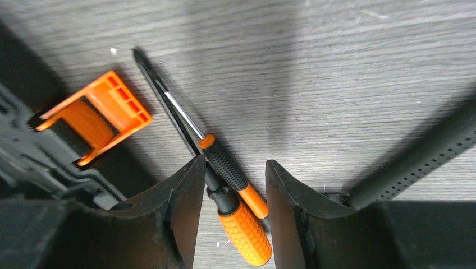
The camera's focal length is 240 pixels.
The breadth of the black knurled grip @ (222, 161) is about 1.4 centimeters.
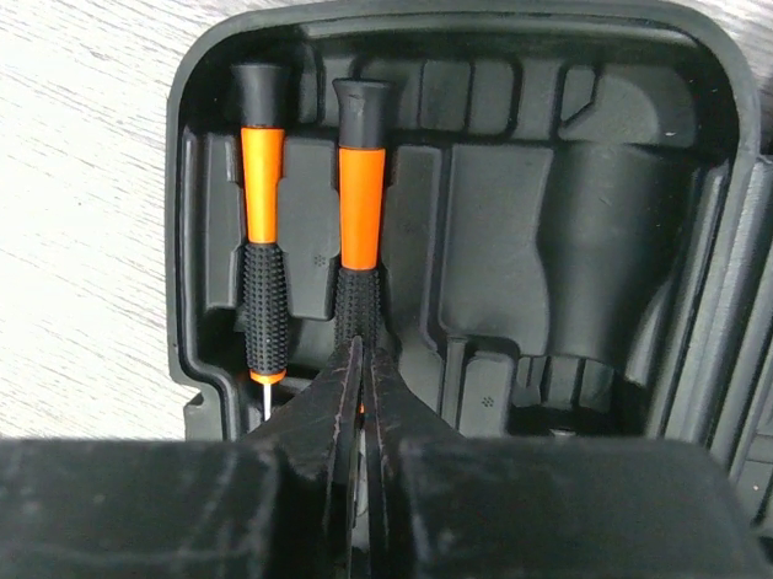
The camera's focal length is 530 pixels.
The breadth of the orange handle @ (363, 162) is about 1.1 centimeters.
